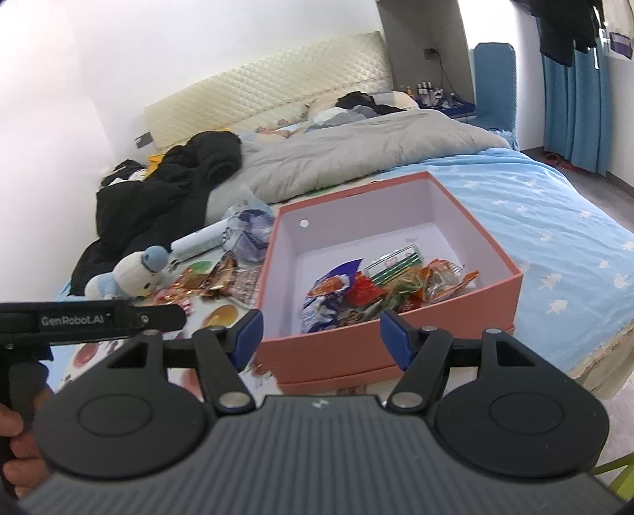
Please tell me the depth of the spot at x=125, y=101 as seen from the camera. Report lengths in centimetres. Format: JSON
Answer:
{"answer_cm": 169}
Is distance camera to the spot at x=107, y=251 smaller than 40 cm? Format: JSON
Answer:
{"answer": false}
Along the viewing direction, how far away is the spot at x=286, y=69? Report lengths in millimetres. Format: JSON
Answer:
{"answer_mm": 1692}
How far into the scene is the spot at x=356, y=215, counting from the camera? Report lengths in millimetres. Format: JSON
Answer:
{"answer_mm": 567}
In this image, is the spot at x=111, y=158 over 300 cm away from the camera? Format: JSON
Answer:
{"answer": false}
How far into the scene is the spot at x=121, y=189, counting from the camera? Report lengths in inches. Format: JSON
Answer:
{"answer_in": 30}
